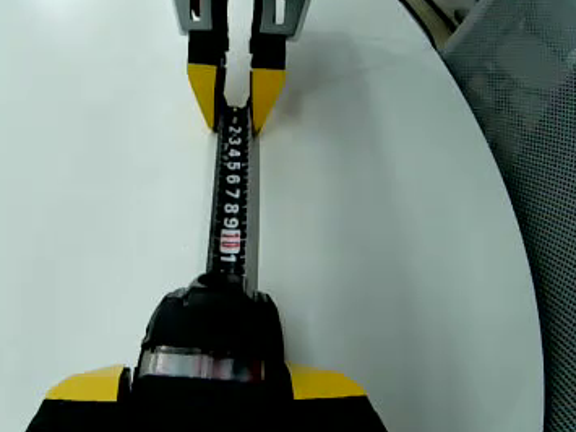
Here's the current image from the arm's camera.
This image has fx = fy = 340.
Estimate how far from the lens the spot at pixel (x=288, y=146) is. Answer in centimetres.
23.4 cm from the camera.
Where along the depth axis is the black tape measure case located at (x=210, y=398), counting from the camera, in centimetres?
I'd say 7.7 cm.
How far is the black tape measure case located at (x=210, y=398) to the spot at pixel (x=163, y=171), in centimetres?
Estimated: 17.0 cm.
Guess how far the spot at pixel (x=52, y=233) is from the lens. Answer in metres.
Depth: 0.183 m.
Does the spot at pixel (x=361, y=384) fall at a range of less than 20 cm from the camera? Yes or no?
Yes.
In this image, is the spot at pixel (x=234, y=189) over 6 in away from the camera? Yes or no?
Yes.
